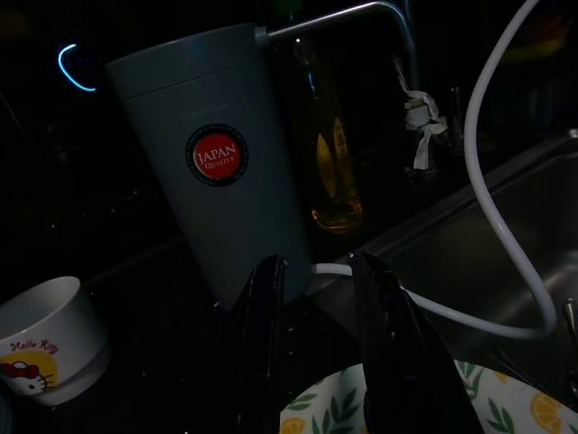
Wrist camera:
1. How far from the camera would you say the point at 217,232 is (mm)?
297 mm
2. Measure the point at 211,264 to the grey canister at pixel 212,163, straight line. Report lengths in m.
0.096 m
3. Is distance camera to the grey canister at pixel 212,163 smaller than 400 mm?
Yes
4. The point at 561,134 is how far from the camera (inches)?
22.2 in
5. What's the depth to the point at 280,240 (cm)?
31.7 cm
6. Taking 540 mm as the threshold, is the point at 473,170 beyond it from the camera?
No
